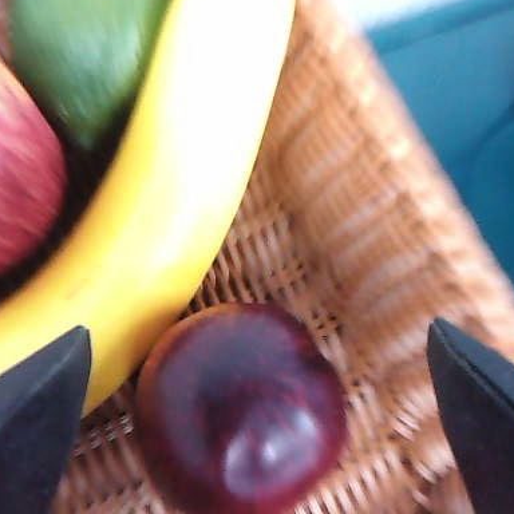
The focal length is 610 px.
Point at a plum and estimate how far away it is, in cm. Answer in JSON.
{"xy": [240, 407], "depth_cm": 15.2}
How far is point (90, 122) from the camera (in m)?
0.202
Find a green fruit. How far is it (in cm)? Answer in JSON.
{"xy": [83, 6], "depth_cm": 19.9}
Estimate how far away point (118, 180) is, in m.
0.197
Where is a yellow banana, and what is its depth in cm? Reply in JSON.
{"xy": [172, 180], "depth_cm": 18.6}
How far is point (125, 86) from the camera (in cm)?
20.3
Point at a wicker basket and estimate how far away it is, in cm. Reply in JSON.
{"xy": [359, 220], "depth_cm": 20.5}
